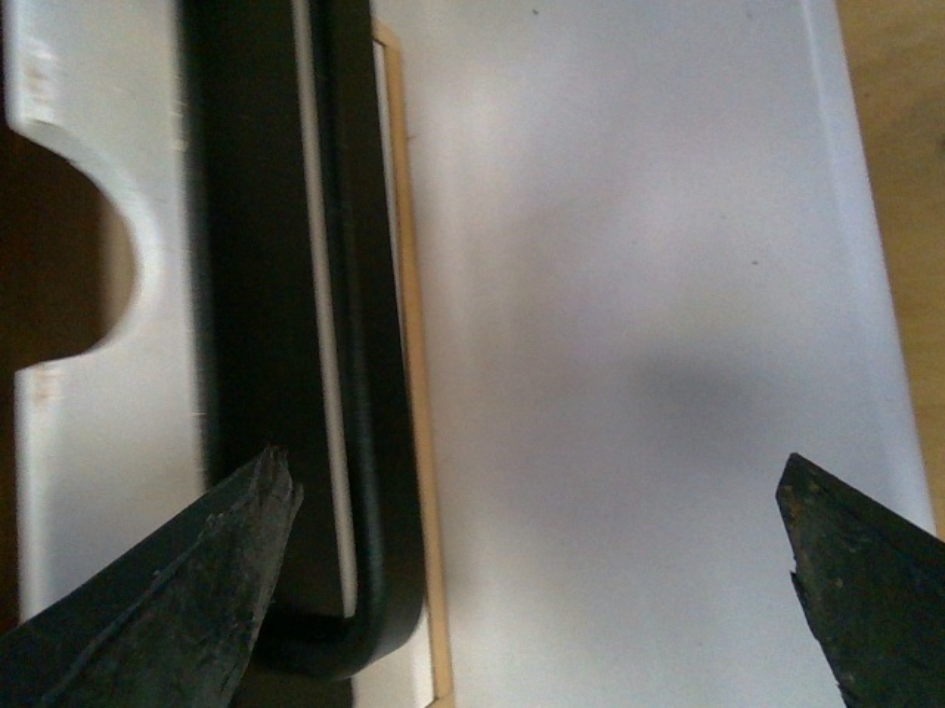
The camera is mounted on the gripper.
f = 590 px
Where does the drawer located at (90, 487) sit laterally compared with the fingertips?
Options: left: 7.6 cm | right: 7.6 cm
left: 7.6 cm
